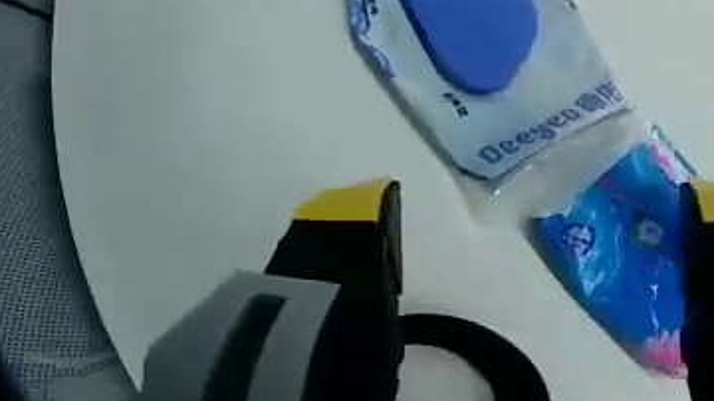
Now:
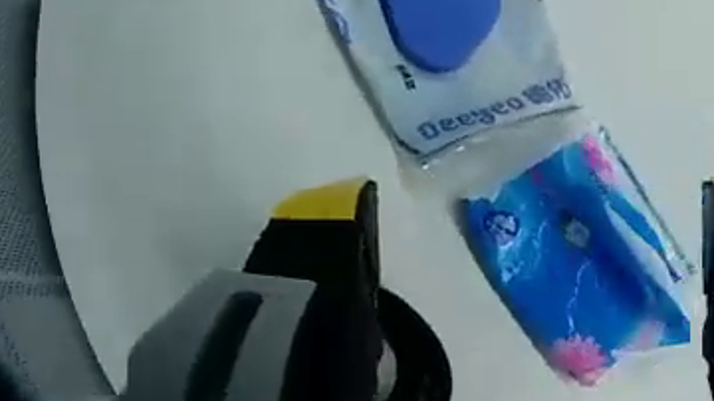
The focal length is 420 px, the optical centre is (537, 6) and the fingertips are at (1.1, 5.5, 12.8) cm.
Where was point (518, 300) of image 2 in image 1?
[602, 308]
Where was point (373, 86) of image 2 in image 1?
[425, 118]
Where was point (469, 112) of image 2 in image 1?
[527, 130]
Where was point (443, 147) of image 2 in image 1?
[510, 170]
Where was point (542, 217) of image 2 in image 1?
[615, 222]
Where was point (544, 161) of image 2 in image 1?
[612, 168]
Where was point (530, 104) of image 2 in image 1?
[585, 113]
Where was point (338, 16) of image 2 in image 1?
[376, 52]
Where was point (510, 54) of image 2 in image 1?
[555, 65]
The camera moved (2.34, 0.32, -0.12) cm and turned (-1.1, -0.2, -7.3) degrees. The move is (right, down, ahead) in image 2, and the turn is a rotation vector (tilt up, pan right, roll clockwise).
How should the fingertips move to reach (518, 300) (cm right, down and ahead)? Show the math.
Match in image 1: (602, 308)
Lens distortion: too large to triangulate
Depth ≈ 17.4 cm
Right of the camera ≈ -1.0 cm
Down from the camera ≈ 14.9 cm
From the fingertips = (right, down, depth) - fingertips = (-1.0, 14.9, 17.4) - (1.1, 5.5, 12.8) = (-2.1, 9.4, 4.6) cm
Would closing now pinch that exact spot? no
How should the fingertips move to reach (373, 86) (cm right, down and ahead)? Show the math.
Match in image 1: (425, 118)
Lens distortion: too large to triangulate
Depth ≈ 20.7 cm
Right of the camera ≈ -8.6 cm
Down from the camera ≈ 4.2 cm
From the fingertips = (right, down, depth) - fingertips = (-8.6, 4.2, 20.7) - (1.1, 5.5, 12.8) = (-9.7, -1.3, 7.9) cm
Would closing now pinch that exact spot? no
